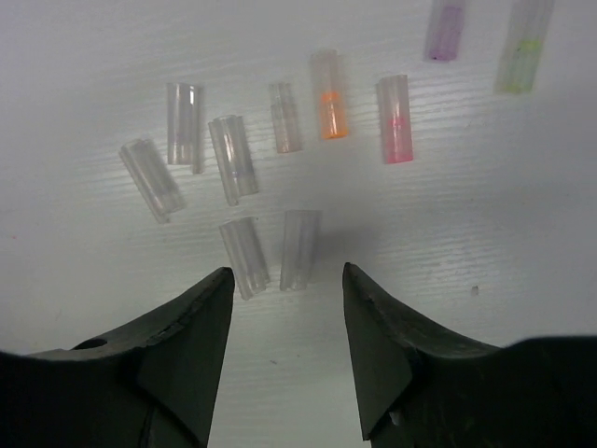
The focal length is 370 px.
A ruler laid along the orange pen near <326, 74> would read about 41 millimetres.
